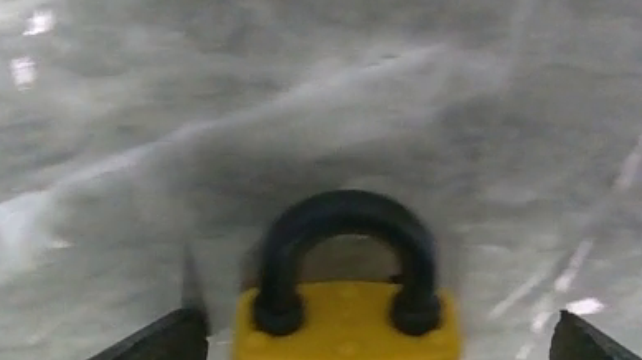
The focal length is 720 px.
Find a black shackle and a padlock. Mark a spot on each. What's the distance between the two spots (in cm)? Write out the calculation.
Black shackle: at (337, 213), depth ≈ 13.5 cm
Padlock: at (347, 345), depth ≈ 13.8 cm
Gap in the image plane ≈ 2.5 cm
Depth gap = 13.8 − 13.5 = 0.3 cm
Total distance = √(gap in the image plane² + depth gap²) = √(2.5² + 0.3²) = 2.5 cm
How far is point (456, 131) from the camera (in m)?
0.131
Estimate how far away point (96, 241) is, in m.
0.133
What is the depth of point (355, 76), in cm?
12.0
